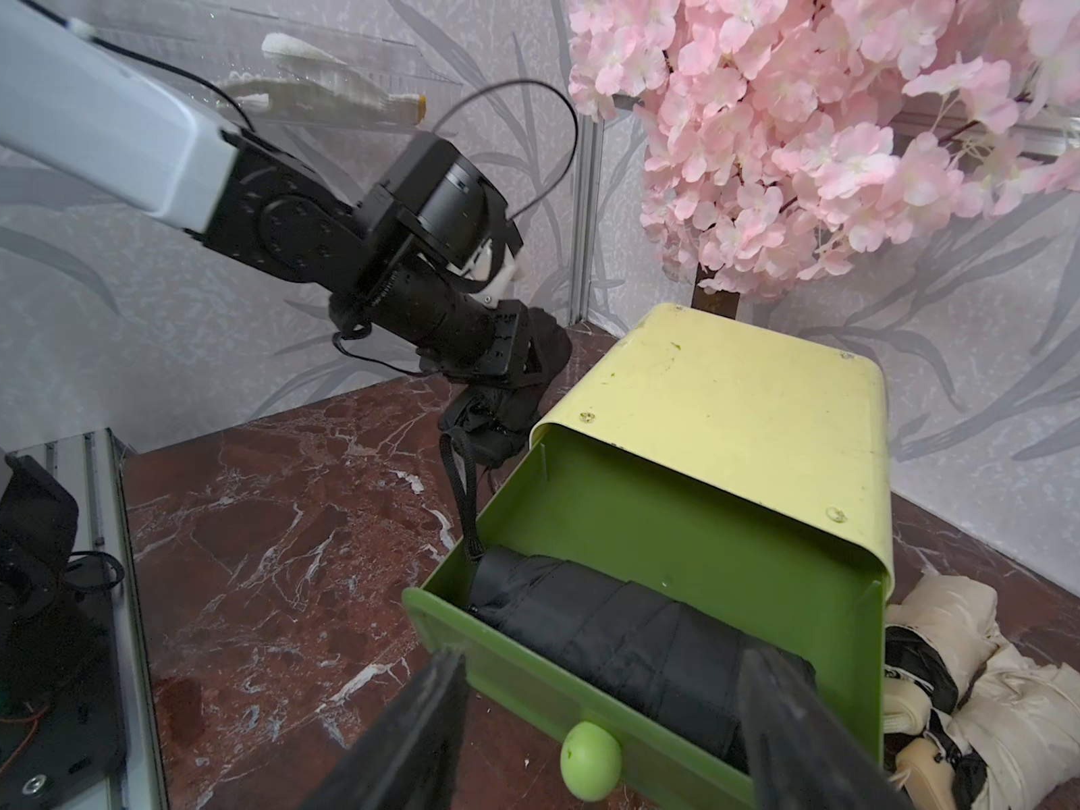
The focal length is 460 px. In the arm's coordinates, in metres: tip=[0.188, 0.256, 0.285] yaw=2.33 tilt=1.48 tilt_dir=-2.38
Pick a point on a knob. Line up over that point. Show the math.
Knob: pixel (590, 768)
Going straight down, the gripper lands: below the image
Error right in the image ≈ 0.001 m
Error up in the image ≈ 0.023 m
Image right, in the arm's axes = (cos(yaw), sin(yaw)) = (cos(2.33), sin(2.33)) = (-0.688, 0.725)
Image up, in the arm's axes = (-sin(yaw), cos(yaw)) = (-0.725, -0.688)
Move = error right * image right + error up * image up = 0.001 * (-0.688, 0.725) + 0.023 * (-0.725, -0.688) = (-0.017, -0.015) m
Target = tip + move = (0.188, 0.256) + (-0.017, -0.015) = (0.171, 0.241) m
Distance to move = sqrt((-0.017)^2 + (-0.015)^2) = 0.023 m
Lined up to begin with (within 0.02 m)? 0.023 >= 0.02, so no
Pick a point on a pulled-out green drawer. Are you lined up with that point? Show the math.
Pulled-out green drawer: pixel (528, 688)
Going straight down, the gripper lands: below the image
Error right in the image ≈ -0.025 m
Error up in the image ≈ 0.046 m
Image right, in the arm's axes = (cos(yaw), sin(yaw)) = (cos(2.33), sin(2.33)) = (-0.688, 0.725)
Image up, in the arm's axes = (-sin(yaw), cos(yaw)) = (-0.725, -0.688)
Move = error right * image right + error up * image up = -0.025 * (-0.688, 0.725) + 0.046 * (-0.725, -0.688) = (-0.016, -0.050) m
Target = tip + move = (0.188, 0.256) + (-0.016, -0.050) = (0.172, 0.206) m
Distance to move = sqrt((-0.016)^2 + (-0.050)^2) = 0.052 m
Lined up (within 0.02 m)? 0.052 >= 0.02, so no
